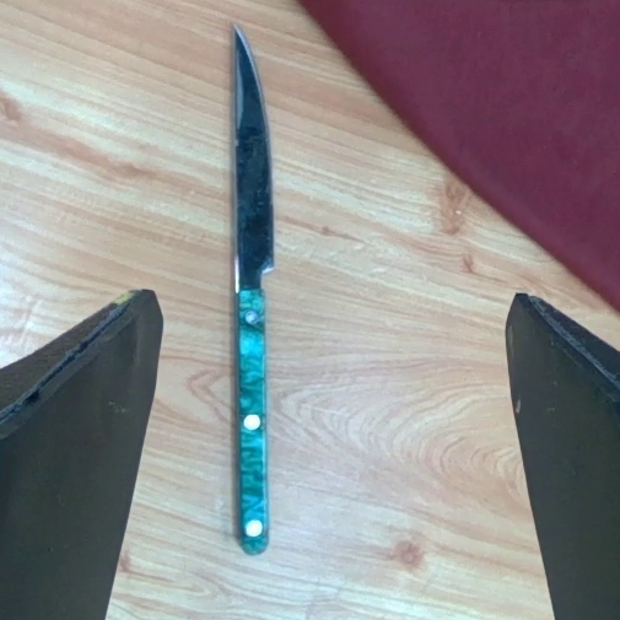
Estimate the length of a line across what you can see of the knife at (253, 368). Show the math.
Actual size ≈ 22.4 cm
Edges: (252, 54), (255, 554)
Size in the image = √((255 − 252)² + (554 − 54)²) = 500 px
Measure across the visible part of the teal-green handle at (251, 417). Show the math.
Actual size ≈ 11.6 cm
Edges: (249, 289), (254, 554)
Size in the image = √((254 − 249)² + (554 − 289)²) = 265 px
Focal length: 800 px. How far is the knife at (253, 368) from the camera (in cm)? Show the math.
Depth = focal length × actual size ÷ size in the image = 800 × 22.4 ÷ 500 = 35.8 cm
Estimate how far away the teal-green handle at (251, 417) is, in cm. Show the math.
Depth = focal length × actual size ÷ size in the image = 800 × 11.6 ÷ 265 = 35.0 cm
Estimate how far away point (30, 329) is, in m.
0.333
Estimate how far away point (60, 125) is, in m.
0.342
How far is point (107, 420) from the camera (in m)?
0.115
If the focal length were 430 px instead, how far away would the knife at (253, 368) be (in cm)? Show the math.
Depth = focal length × actual size ÷ size in the image = 430 × 22.4 ÷ 500 = 19.3 cm
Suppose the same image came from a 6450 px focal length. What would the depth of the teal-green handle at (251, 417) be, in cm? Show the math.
Depth = focal length × actual size ÷ size in the image = 6450 × 11.6 ÷ 265 = 282.3 cm
